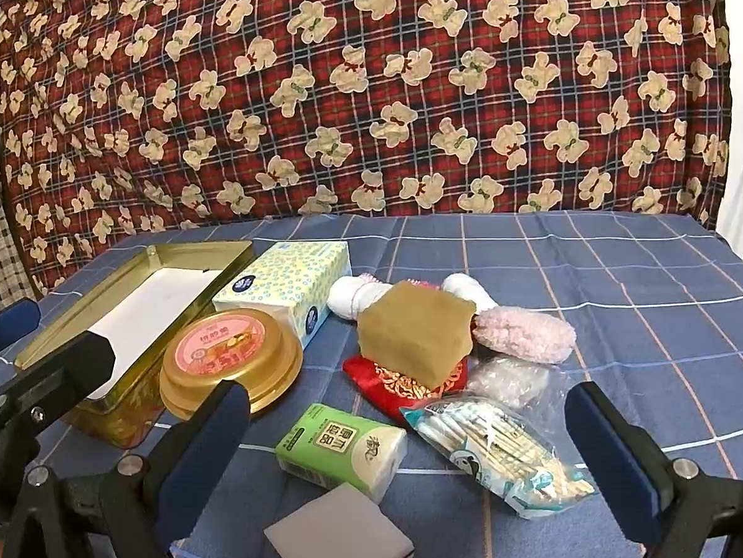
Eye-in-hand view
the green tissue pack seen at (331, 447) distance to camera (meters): 0.205
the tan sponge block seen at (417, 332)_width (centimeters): 7.3
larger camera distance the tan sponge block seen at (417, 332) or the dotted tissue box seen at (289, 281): dotted tissue box
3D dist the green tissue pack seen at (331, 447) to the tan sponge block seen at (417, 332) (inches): 3.5
